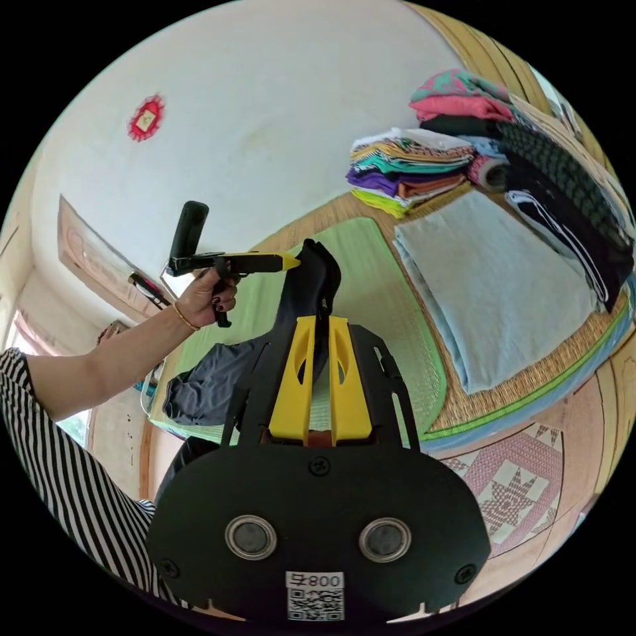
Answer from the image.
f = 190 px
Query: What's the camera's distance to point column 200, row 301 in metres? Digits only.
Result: 0.265
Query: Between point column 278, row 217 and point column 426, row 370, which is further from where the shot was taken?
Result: point column 278, row 217
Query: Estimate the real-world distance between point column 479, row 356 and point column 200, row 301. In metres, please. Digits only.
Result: 0.469
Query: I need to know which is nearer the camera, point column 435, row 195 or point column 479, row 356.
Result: point column 479, row 356
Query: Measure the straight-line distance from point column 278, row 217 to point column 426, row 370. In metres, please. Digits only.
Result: 1.040
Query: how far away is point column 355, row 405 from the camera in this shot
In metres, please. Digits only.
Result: 0.069
